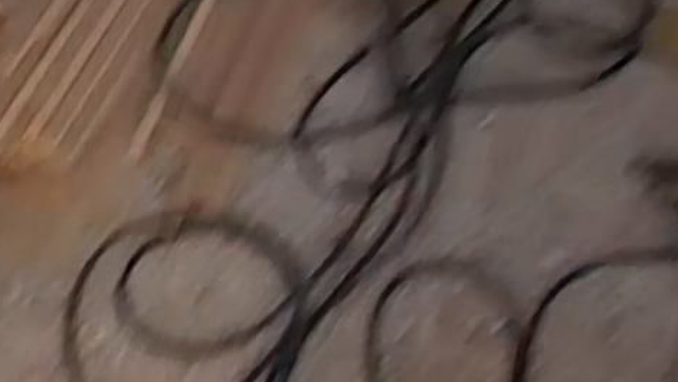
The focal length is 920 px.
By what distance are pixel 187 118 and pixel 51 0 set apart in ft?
0.884

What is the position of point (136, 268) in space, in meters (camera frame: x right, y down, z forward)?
(-0.268, 0.102, 1.195)

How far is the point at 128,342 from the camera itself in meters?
1.158

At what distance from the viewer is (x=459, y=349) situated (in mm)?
1180

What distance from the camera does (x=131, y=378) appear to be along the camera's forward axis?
3.730 feet

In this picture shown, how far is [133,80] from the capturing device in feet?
4.265

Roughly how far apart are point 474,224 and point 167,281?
416 millimetres

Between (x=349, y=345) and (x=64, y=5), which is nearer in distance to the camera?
(x=349, y=345)

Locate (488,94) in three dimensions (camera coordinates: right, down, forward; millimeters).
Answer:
(209, -135, 1327)

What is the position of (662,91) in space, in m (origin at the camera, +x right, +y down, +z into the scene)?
(0.445, -0.136, 1.320)

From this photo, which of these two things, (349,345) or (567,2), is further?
(567,2)

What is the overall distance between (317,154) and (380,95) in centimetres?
12.6

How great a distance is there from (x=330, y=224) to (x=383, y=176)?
0.106 metres

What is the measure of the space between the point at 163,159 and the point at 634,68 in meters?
0.669

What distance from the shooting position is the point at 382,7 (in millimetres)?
1352

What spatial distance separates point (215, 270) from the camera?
120.0 cm

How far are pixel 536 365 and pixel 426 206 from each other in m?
0.254

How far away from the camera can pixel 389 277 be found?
121.9 cm

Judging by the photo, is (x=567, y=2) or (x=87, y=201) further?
(x=567, y=2)

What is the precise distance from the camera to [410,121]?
4.266 ft

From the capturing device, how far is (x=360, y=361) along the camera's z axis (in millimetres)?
1166
